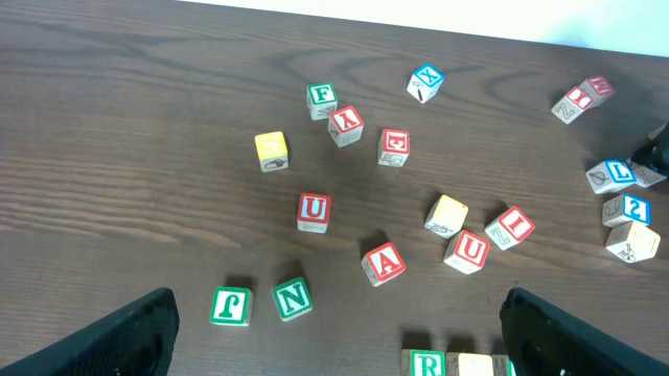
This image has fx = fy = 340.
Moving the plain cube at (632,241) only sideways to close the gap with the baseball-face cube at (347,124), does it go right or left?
left
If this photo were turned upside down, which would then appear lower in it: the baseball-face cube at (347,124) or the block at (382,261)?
the baseball-face cube
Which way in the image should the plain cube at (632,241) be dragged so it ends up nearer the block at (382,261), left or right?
left
